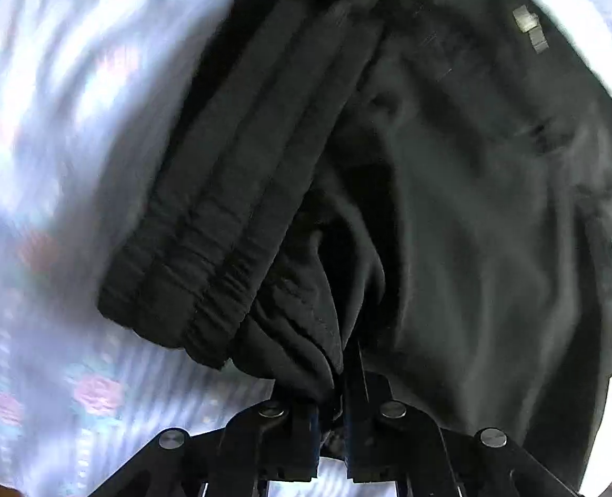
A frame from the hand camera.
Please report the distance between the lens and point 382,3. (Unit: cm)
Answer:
12.6cm
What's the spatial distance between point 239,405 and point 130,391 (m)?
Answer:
0.047m
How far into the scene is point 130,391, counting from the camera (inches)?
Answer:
4.3in
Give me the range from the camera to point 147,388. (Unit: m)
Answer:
0.112m
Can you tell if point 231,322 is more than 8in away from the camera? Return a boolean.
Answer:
False
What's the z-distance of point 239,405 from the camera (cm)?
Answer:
12.2cm
